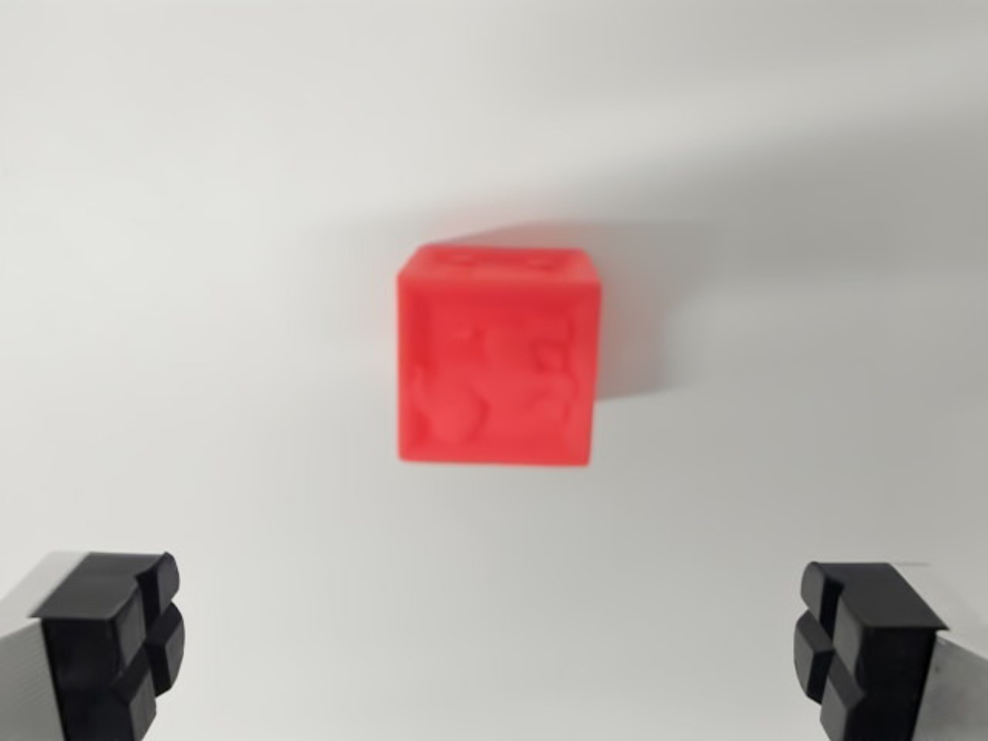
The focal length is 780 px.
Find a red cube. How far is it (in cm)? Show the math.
Pixel: (499, 323)
Endpoints: (399, 352), (595, 358)
Size in the image = sqrt((595 - 399)^2 + (358 - 352)^2) = 196 px
Real size: about 5.2 cm
Depth = focal length * real size / size in the image = 780 * 5.2 / 196 = 20.7 cm
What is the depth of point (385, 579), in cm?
28.3
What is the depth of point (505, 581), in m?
0.283
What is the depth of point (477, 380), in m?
0.210
